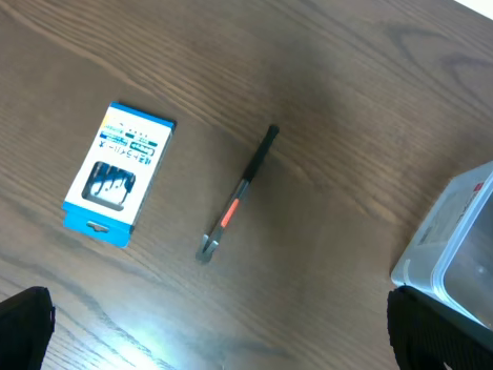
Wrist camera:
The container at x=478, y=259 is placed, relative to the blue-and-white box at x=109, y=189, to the right in this shot.
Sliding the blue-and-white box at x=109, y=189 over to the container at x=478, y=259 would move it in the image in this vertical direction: down.
